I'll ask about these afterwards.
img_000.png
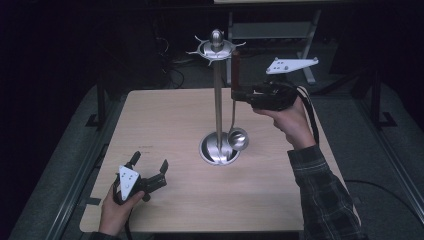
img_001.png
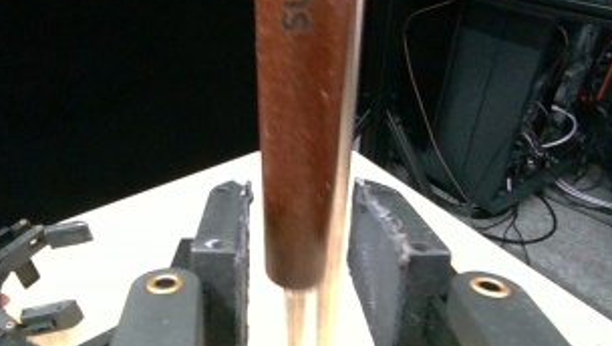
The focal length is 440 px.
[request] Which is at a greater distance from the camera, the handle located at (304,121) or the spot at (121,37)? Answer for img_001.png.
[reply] spot at (121,37)
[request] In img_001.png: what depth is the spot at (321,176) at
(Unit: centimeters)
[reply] 8.6
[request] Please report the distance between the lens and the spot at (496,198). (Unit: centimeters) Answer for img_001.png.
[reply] 149.9
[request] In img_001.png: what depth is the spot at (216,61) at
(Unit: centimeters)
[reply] 121.8
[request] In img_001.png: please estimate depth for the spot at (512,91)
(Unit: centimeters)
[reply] 130.8
